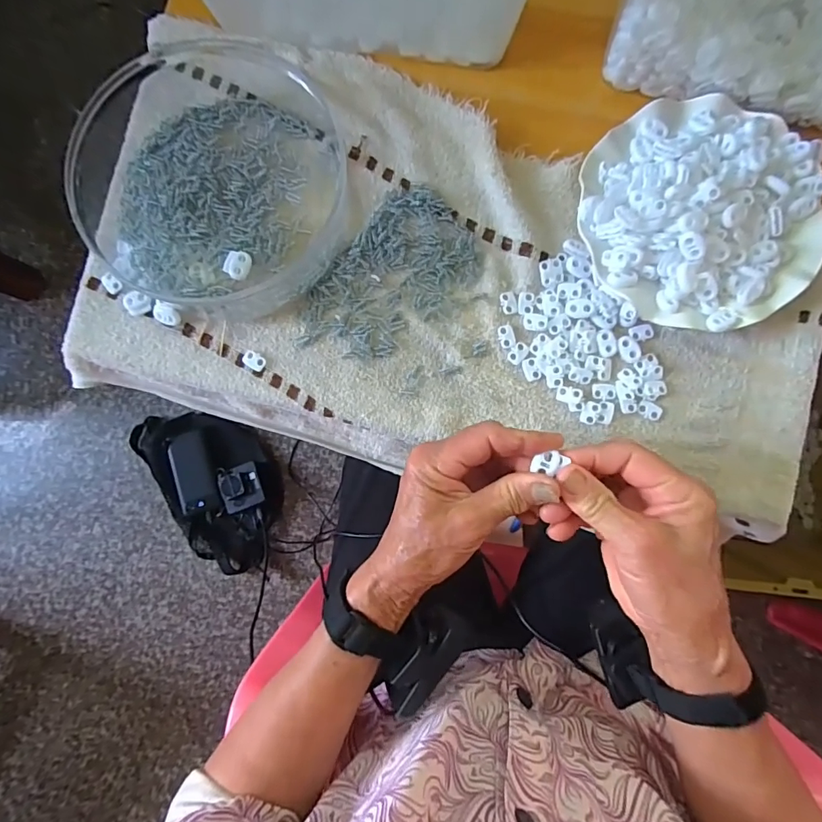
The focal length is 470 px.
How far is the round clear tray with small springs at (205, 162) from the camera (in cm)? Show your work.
Edges: (64, 178), (346, 178)
Actual span ~ 22.3 cm
Span in pixels = 346 - 64 = 282 px
Distance = focal length * actual span / span in pixels = 470 * 22.3 / 282 = 37.2 cm
